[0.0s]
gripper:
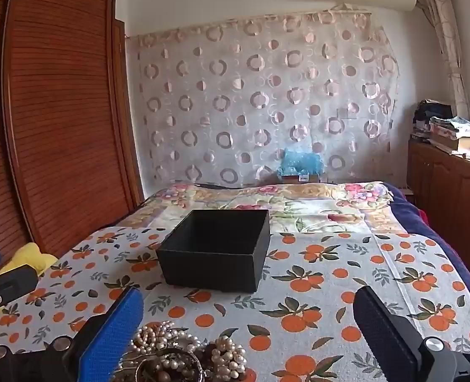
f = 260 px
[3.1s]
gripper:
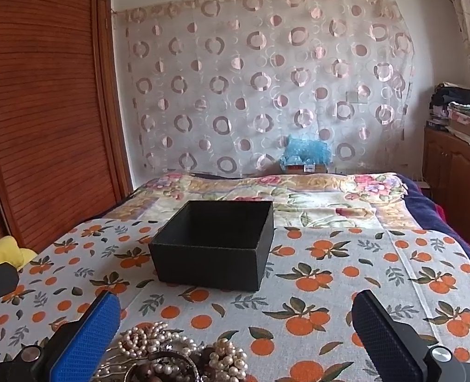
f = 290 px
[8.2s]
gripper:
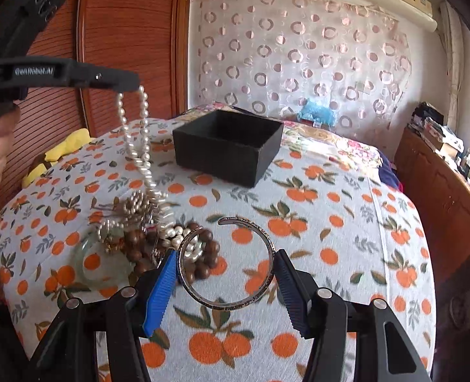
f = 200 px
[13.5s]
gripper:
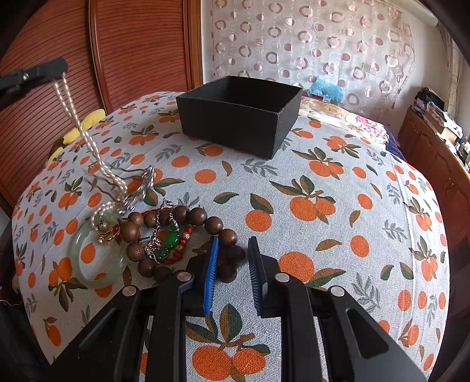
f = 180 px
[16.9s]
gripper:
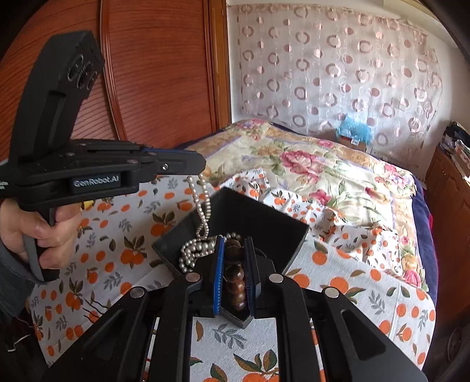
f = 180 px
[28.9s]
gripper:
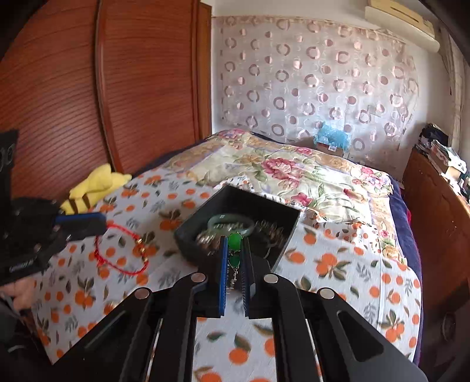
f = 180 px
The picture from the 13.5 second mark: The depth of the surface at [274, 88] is 23cm.
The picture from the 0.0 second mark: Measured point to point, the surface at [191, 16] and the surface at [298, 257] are 235cm apart.
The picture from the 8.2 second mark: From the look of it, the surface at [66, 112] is 61cm from the camera.
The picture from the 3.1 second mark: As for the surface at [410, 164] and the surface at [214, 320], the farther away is the surface at [410, 164].
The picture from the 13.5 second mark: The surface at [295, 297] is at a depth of 6cm.
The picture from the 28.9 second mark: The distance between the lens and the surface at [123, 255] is 24cm.
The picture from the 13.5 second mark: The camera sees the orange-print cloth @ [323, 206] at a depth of 15cm.
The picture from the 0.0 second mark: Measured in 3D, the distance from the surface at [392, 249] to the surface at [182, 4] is 250cm.
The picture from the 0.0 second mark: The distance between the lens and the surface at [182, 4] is 189cm.
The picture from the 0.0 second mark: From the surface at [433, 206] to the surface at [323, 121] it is 110cm.
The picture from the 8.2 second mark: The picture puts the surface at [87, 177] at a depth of 26cm.
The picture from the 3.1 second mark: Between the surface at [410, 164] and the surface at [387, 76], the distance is 70cm.
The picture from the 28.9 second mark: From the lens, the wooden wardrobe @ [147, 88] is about 78cm away.
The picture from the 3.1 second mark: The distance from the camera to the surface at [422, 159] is 191cm.
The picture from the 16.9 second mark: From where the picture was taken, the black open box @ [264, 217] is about 22cm away.
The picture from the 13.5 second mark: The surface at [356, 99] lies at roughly 136cm from the camera.
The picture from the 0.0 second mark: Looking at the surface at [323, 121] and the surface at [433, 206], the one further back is the surface at [323, 121].
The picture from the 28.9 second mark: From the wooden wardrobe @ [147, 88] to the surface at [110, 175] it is 56cm.
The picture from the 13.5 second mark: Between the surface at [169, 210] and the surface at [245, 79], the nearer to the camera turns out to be the surface at [169, 210].
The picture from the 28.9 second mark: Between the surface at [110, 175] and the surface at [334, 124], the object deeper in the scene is the surface at [334, 124].
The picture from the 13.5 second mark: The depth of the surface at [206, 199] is 16cm.
